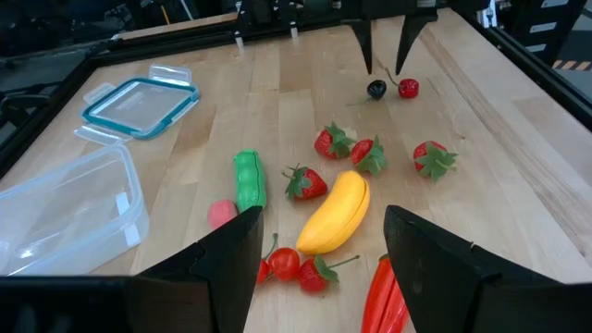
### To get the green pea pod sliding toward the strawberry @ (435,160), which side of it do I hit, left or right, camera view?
Left

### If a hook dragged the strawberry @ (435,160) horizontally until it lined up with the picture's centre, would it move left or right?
Left

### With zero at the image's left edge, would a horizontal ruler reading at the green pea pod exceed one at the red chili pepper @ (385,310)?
No

